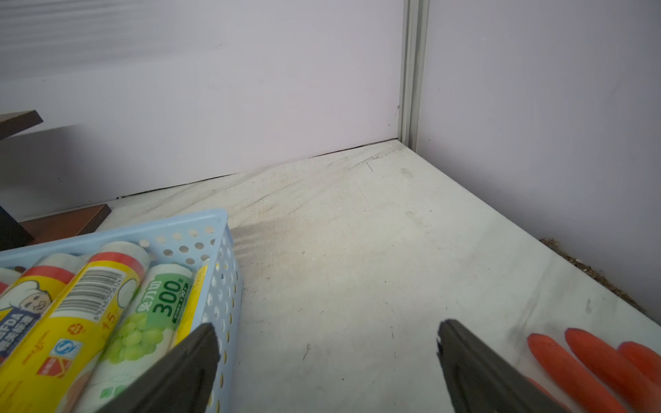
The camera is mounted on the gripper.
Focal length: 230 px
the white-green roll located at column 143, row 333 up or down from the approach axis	Down.
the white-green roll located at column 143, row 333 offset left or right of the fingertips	Left 0.136 m.
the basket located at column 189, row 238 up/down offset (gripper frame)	Down 0.042 m.
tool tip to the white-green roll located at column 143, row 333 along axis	0.049 m.
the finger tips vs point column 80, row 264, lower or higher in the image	Lower.
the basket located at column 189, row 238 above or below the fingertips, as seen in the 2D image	Above.
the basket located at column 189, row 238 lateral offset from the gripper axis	Left 0.135 m.
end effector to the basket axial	0.123 m.
